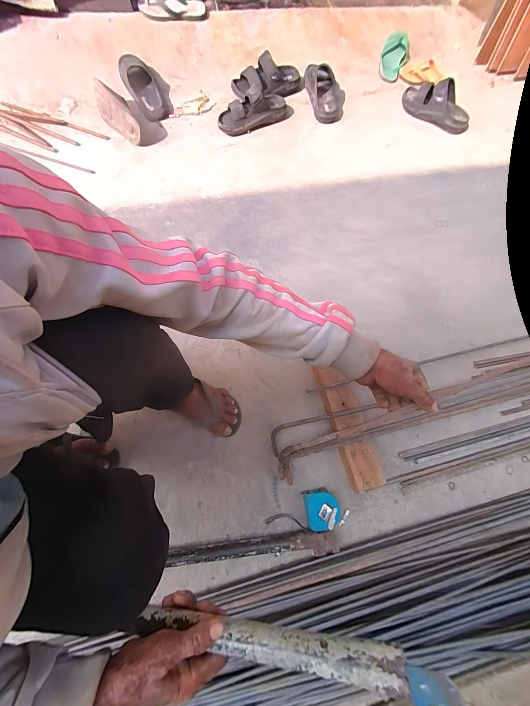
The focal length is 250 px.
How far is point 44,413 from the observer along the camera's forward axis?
0.130m

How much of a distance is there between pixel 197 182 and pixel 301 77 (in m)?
0.657

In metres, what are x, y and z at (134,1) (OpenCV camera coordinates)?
(-0.506, -1.360, 0.962)

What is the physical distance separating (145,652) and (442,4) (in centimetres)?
230.0

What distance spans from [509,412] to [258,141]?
4.054 ft

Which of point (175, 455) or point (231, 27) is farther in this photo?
point (231, 27)

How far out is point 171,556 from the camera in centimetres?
53.9

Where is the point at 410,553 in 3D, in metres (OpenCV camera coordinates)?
(0.331, 0.456, 0.565)

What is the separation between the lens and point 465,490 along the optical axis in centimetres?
61.5

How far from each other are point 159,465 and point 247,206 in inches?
33.37

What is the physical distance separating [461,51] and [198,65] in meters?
1.145

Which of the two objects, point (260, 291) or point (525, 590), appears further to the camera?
point (525, 590)

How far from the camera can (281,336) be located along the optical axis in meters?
0.340

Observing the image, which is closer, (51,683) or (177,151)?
(51,683)

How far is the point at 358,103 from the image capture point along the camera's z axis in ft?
3.386

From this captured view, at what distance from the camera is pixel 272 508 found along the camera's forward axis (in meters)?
0.597

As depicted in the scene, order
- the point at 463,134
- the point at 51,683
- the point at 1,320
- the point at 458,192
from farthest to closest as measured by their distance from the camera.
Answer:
the point at 463,134, the point at 458,192, the point at 51,683, the point at 1,320

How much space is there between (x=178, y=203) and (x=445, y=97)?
3.591ft

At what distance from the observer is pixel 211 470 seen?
2.006 feet

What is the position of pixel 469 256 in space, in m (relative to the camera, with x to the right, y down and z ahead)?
(0.666, -0.314, 0.809)

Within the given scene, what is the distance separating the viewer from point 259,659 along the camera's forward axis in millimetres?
271

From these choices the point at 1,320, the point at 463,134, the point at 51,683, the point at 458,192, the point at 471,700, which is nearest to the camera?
the point at 1,320

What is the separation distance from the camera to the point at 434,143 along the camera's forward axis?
92.9 centimetres
